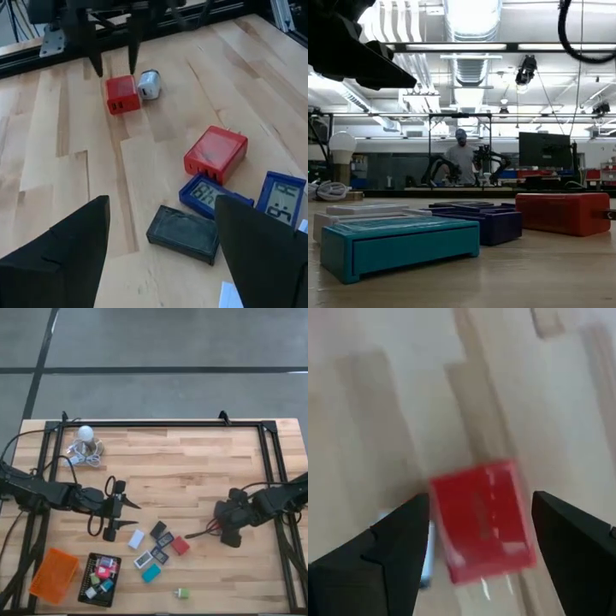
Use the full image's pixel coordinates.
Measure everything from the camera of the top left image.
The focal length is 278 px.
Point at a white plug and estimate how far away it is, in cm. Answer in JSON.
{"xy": [150, 83], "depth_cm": 39.7}
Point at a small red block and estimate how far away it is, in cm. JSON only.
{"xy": [122, 94], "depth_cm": 39.2}
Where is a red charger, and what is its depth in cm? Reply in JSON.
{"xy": [215, 153], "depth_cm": 28.3}
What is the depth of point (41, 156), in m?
0.371
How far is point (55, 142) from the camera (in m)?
0.388
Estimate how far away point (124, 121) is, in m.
0.392
